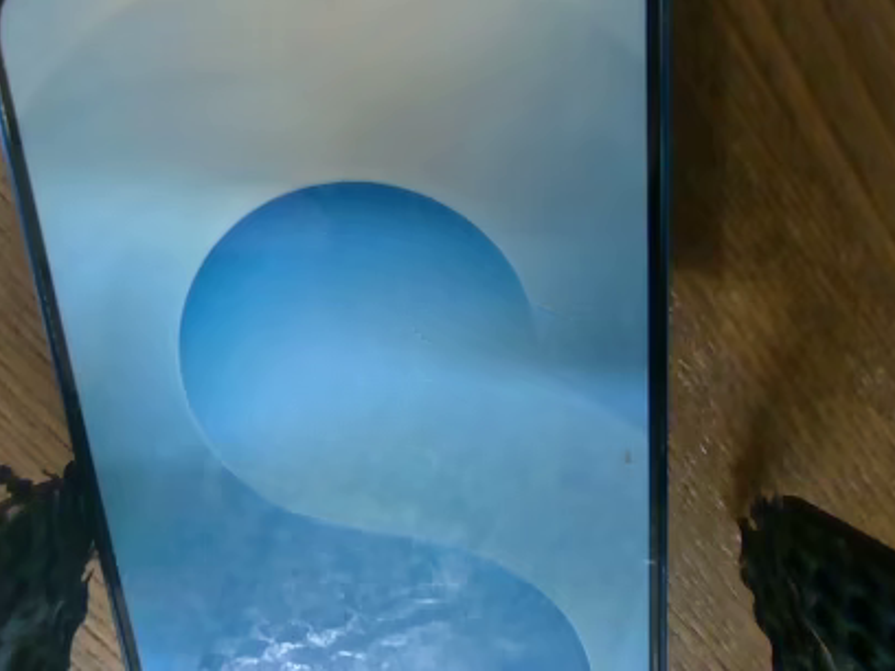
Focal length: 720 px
> how far to the phone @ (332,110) from the fingertips
(in centimetres) A rough figure will do.
6 centimeters
